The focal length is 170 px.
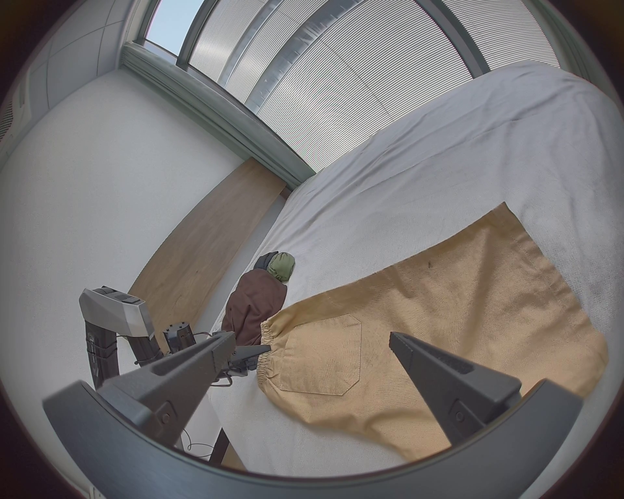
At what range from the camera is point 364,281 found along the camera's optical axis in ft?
0.832

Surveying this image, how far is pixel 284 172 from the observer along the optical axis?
1302mm

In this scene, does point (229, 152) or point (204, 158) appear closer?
point (204, 158)

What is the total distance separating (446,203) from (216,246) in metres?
1.060

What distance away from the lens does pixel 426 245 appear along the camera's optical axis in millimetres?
239

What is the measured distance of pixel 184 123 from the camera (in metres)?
0.985

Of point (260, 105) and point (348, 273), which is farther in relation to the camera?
point (260, 105)

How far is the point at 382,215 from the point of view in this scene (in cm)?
36.7

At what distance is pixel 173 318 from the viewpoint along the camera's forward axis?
67.2cm

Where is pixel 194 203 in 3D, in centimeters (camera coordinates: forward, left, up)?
(95.2, 76.9, 30.0)

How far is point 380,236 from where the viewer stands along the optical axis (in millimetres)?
335

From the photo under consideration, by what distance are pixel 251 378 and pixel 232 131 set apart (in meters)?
1.506

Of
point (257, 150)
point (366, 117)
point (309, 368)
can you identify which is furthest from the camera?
point (257, 150)

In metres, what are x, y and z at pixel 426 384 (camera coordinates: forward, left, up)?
(0.053, -0.051, -0.060)

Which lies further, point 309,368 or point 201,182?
point 201,182

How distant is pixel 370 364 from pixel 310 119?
4.467ft

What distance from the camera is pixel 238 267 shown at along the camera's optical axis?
3.240 feet

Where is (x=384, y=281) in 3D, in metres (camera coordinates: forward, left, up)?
(0.240, -0.110, -0.048)

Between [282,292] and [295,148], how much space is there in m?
1.200

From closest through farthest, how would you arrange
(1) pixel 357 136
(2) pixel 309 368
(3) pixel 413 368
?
(3) pixel 413 368, (2) pixel 309 368, (1) pixel 357 136

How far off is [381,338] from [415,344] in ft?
0.512

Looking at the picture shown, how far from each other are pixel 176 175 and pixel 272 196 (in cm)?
73.0

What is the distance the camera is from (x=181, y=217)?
2.870 ft
